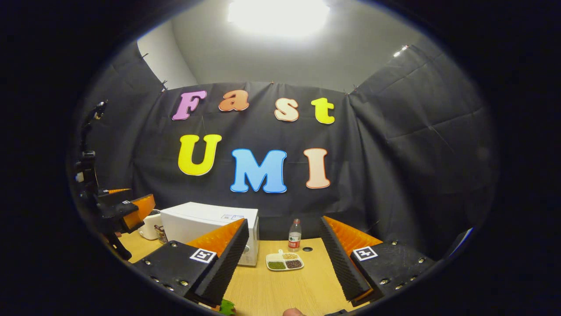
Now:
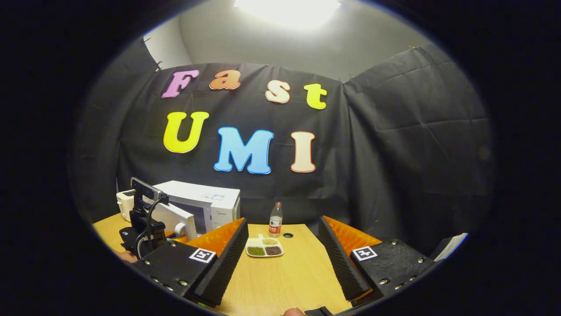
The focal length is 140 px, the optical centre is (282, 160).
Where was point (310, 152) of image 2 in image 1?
[324, 167]
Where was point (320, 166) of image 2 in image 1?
[335, 180]
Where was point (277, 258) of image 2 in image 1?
[298, 271]
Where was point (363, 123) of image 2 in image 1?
[373, 133]
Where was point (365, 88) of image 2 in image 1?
[370, 97]
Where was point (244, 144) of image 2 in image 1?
[259, 164]
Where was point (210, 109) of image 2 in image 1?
[222, 131]
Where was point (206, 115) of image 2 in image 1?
[218, 137]
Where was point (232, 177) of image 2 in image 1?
[249, 197]
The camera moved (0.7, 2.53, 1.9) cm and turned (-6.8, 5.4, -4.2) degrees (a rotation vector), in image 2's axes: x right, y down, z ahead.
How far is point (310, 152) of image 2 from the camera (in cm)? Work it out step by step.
Same point in image 1: (324, 167)
Lens distortion: small
Corrected for the turn = (324, 167) rotated by (6.8, -5.4, 4.2) degrees = (310, 153)
Parallax in y = 153 - 152 = 1 px, too small to triangulate
Estimated depth ~ 91.4 cm
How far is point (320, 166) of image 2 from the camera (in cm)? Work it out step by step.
Same point in image 1: (335, 180)
Lens distortion: small
Corrected for the turn = (335, 180) rotated by (6.8, -5.4, 4.2) degrees = (319, 166)
Parallax in x = 319 - 320 = -1 px, too small to triangulate
Estimated depth ~ 91.3 cm
